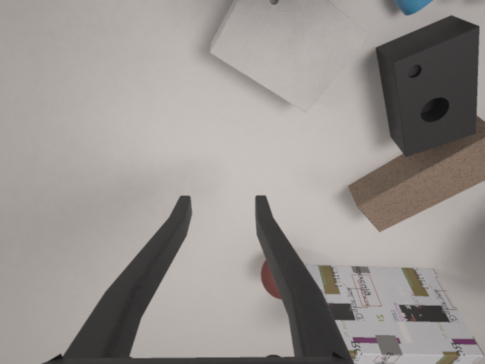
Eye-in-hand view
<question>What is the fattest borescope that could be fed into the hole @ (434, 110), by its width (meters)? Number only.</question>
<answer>0.016</answer>
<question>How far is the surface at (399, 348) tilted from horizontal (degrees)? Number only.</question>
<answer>90</answer>
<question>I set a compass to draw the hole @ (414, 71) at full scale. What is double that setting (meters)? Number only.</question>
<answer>0.007</answer>
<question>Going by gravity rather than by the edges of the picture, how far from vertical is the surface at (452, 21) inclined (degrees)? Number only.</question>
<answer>0</answer>
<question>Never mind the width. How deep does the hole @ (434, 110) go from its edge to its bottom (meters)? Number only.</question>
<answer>0.012</answer>
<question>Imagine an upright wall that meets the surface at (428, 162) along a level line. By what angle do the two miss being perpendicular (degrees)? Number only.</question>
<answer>90</answer>
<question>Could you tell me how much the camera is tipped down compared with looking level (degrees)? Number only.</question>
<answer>51</answer>
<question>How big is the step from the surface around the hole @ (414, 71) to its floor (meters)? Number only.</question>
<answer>0.003</answer>
